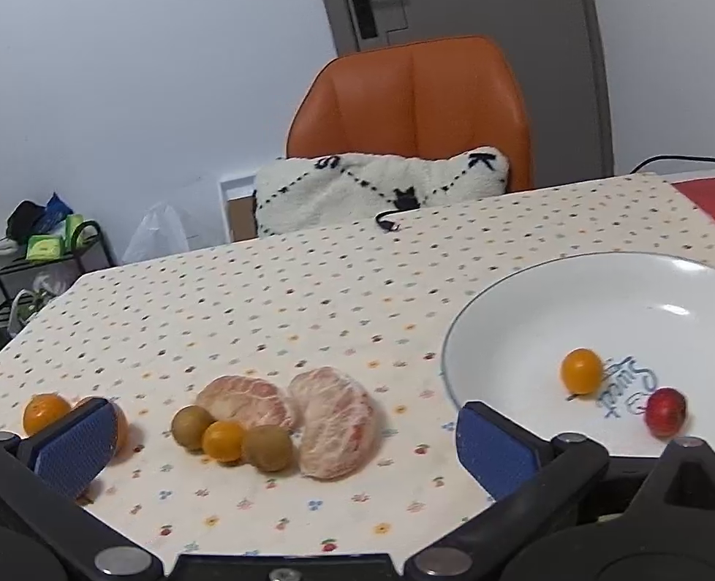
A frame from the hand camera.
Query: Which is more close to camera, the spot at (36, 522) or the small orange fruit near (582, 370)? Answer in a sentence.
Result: In the depth comparison of the spot at (36, 522) and the small orange fruit near (582, 370), the closer one is the spot at (36, 522).
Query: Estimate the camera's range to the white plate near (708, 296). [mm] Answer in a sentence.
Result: The range from the camera to the white plate near (708, 296) is 290 mm.
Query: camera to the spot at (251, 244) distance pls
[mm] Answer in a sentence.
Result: The distance from the camera to the spot at (251, 244) is 598 mm.
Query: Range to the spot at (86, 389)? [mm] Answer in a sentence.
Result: In this image, the depth of the spot at (86, 389) is roughly 387 mm.
